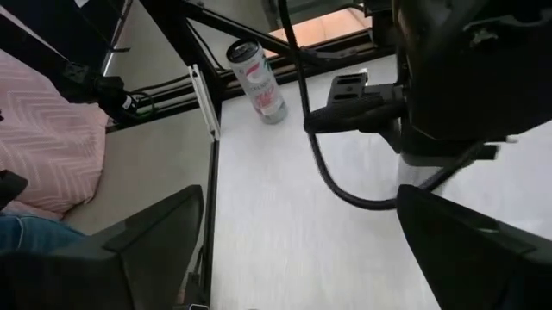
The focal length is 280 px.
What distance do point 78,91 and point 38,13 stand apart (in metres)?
2.145

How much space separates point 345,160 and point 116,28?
3161mm

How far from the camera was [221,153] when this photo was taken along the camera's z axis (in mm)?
544

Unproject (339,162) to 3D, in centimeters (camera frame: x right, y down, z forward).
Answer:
(10.4, 1.4, 45.5)

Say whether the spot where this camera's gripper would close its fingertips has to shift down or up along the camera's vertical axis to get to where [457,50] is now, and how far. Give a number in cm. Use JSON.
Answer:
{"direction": "up", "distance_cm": 5.8}

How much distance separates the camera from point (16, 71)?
1.650 metres

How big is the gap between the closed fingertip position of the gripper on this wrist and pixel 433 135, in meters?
0.081

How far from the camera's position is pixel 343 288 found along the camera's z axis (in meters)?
0.361

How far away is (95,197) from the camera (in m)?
1.787

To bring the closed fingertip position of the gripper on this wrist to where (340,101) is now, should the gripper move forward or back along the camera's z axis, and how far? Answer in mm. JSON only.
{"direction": "forward", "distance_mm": 146}

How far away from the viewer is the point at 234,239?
44.5 cm

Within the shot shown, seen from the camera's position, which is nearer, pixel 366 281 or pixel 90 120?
pixel 366 281

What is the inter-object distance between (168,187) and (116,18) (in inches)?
87.47

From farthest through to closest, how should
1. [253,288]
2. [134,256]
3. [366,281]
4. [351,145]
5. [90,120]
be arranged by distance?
[90,120], [351,145], [253,288], [366,281], [134,256]

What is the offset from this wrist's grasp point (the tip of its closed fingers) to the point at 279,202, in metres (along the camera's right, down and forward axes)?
(-0.003, 0.060, 0.343)

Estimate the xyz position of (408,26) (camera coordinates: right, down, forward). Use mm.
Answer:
(65, -62, 136)

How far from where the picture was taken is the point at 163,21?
1.518ft

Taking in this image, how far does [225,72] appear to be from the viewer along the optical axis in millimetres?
619

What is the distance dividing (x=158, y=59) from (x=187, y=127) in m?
0.857

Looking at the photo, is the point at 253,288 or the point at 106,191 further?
the point at 106,191

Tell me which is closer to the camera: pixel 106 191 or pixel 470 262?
pixel 470 262

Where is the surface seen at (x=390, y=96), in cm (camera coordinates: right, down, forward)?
(9.4, -4.7, 23.1)

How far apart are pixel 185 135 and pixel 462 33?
5.997ft

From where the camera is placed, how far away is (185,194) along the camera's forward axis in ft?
0.309

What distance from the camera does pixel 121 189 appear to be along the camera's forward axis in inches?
69.00

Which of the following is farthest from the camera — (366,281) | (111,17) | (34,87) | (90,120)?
(111,17)

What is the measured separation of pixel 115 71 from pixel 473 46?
9.356 feet
